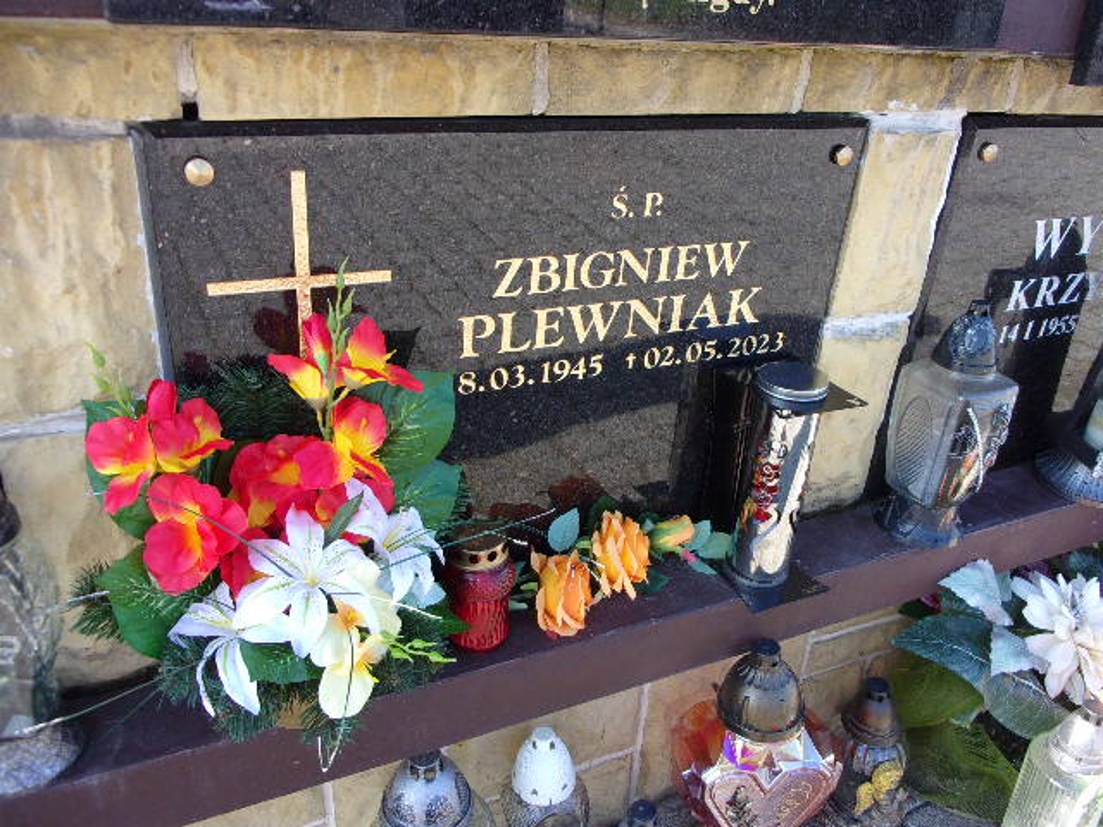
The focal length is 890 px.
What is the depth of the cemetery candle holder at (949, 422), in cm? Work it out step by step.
Opposite edges: (980, 300), (917, 545)
Physical span: about 31.5 cm
Apparent span = sqrt((980 - 917)^2 + (545 - 300)^2) = 253 px
Distance from the camera = focal length * physical span / apparent span = 890 * 31.5 / 253 = 110.8 cm
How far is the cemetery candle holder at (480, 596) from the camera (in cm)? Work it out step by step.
Opposite edges: (479, 522), (479, 652)
Physical span: about 13.2 cm
Apparent span = 652 - 522 = 130 px
Distance from the camera = focal length * physical span / apparent span = 890 * 13.2 / 130 = 90.4 cm
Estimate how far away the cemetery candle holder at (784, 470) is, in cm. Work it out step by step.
Opposite edges: (811, 363), (759, 611)
Physical span: about 24.8 cm
Apparent span = sqrt((811 - 759)^2 + (611 - 363)^2) = 253 px
Distance from the camera = focal length * physical span / apparent span = 890 * 24.8 / 253 = 87.2 cm
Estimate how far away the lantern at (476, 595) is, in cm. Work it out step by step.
Opposite edges: (480, 523), (480, 652)
Physical span: about 13.1 cm
Apparent span = 652 - 523 = 129 px
Distance from the camera = focal length * physical span / apparent span = 890 * 13.1 / 129 = 90.4 cm
